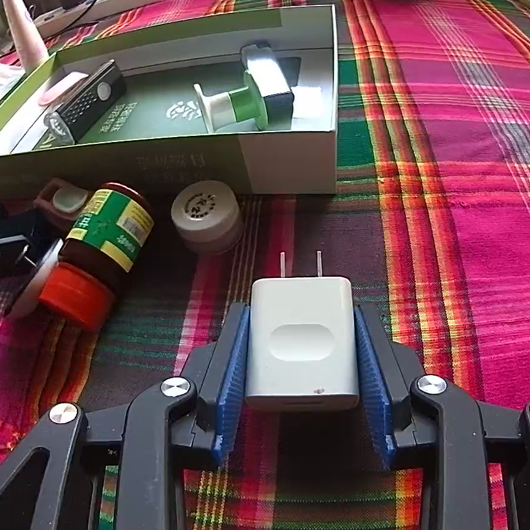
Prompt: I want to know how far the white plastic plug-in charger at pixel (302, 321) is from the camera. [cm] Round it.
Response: approximately 11 cm

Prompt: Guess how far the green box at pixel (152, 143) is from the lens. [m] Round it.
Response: approximately 0.15 m

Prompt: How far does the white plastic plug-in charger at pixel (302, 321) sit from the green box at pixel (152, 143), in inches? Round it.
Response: approximately 4 in

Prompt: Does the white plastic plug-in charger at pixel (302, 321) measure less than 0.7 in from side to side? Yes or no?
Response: no

